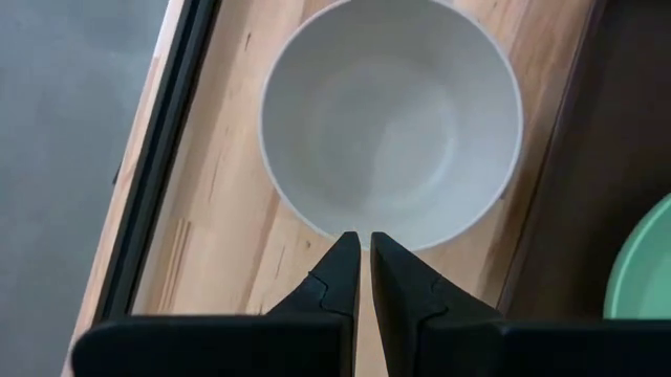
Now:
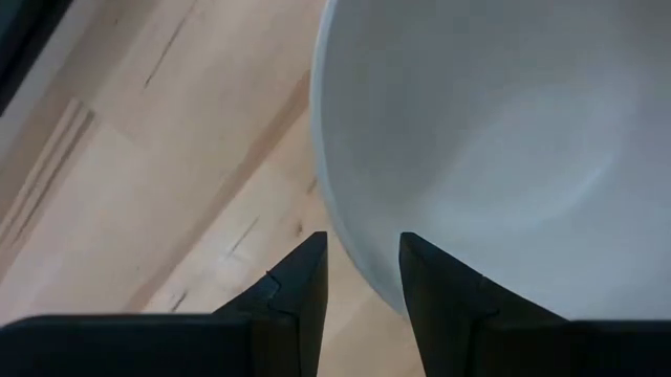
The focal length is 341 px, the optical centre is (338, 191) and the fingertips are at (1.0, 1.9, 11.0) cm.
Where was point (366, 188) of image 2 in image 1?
[325, 204]
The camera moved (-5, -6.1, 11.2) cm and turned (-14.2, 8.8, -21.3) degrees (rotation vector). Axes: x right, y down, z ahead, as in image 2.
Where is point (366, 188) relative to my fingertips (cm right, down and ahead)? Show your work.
In image 1: (325, 204)
Lens distortion: small
With the camera's turn undone = (325, 204) rotated by (14.2, -8.8, 21.3) degrees = (284, 104)
Shift in y = 104 − 188 = -84 px
Pixels from centre = 104 − 191 = -87 px
Depth = (focal length × move down − pixels from centre × move ahead) / shift = (341 × (-6.1) − (-87) × 11.2) / (-84) = (-2080.1 − (-974.4)) / (-84) = -1105.7 / (-84) = 13.2 cm
Right of the camera = (x − centre x) × depth / focal length = (366 − 338) × 13.2 / 341 = 1.1 cm
Down from the camera = (y − centre y) × depth / focal length = (188 − 191) × 13.2 / 341 = -0.1 cm
Offset = (right, down, depth) − fingertips = (1.1, -0.1, 13.2) − (1.0, 1.9, 11.0) = (0.1, -2.0, 2.2) cm
Between the fingers? no
